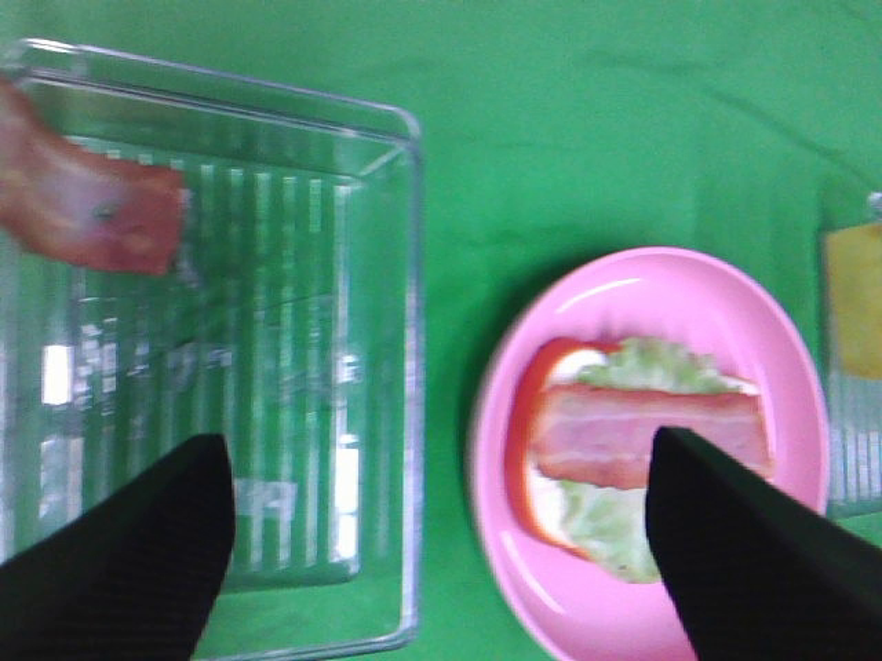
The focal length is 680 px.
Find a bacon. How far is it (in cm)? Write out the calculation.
Location: (80, 207)
Edges: (41, 254), (94, 154)
Apparent size = sqrt((94 - 41)^2 + (254 - 154)^2) = 113 px
Physical size ≈ 4.1 cm
Depth = focal length * physical size / apparent size = 680 * 4.1 / 113 = 24.7 cm
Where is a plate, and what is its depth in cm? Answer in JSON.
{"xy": [678, 295], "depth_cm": 35.0}
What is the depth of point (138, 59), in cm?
22.6
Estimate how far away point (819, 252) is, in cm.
41.6
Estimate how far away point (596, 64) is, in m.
0.353
